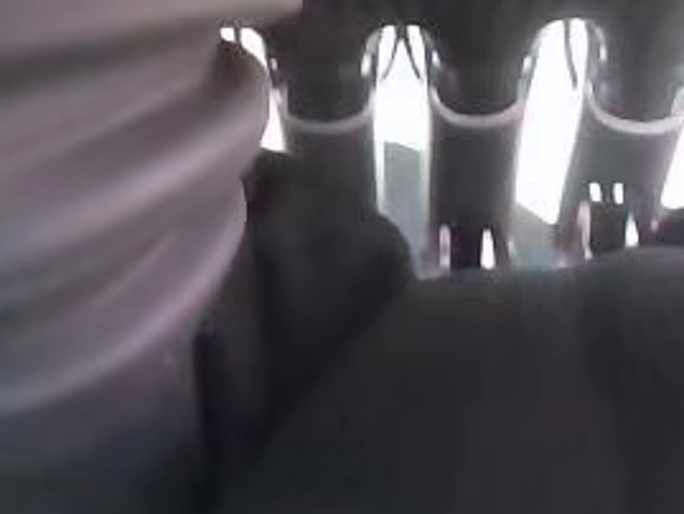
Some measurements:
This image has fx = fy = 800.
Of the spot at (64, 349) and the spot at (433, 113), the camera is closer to the spot at (64, 349).
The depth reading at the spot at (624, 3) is 3.4in.
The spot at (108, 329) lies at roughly 2.4in from the camera.
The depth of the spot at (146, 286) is 2.5in.
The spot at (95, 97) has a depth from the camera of 2.1in.
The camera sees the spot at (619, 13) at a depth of 3.4in.
